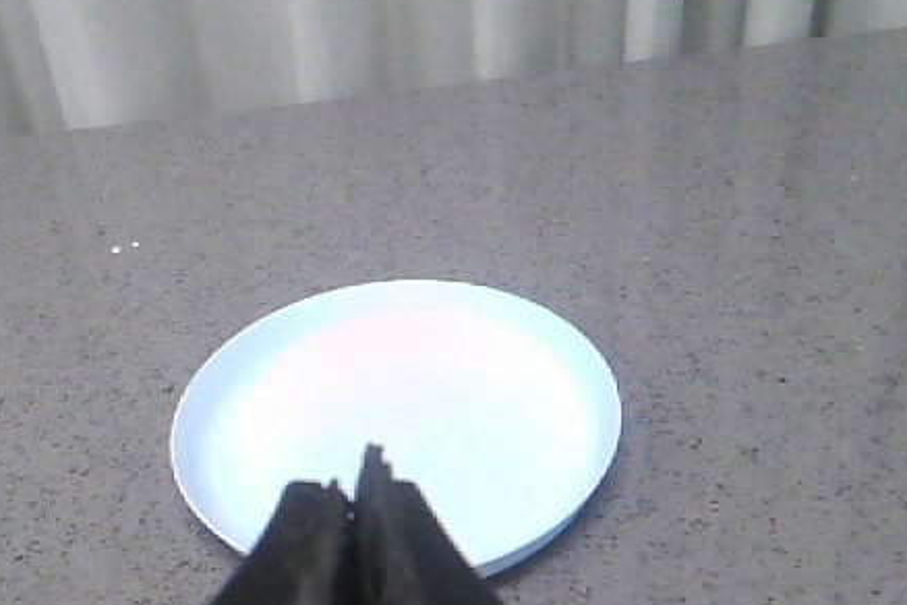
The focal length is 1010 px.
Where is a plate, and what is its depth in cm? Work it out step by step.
Location: (489, 400)
Edges: (182, 402), (617, 440)
Size in the image = sqrt((617 - 182)^2 + (440 - 402)^2) = 437 px
Physical size: about 18.3 cm
Depth = focal length * physical size / size in the image = 1010 * 18.3 / 437 = 42.3 cm
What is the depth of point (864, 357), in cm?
43.6
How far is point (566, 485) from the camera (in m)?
0.391
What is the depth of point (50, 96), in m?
0.741
